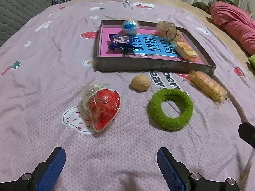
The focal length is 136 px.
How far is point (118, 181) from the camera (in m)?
0.151
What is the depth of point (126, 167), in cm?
16.1
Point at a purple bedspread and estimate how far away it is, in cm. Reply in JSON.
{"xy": [27, 98], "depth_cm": 22.4}
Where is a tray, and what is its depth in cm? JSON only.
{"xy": [154, 65], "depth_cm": 27.1}
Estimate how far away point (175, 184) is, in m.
0.075
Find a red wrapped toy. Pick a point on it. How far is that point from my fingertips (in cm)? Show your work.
Where the fingertips would meet: pixel (112, 147), depth ~ 13.1 cm
Red wrapped toy: pixel (102, 105), depth ~ 17.3 cm
Forward = object depth - fingertip depth = 17.3 - 13.1 = 4.2 cm
Right of the fingertips ~ -1.2 cm
Down from the fingertips ~ -4.3 cm
Total distance = sqrt(forward**2 + right**2 + down**2) = sqrt(4.2**2 + (-1.2)**2 + (-4.3)**2) = 6.1 cm
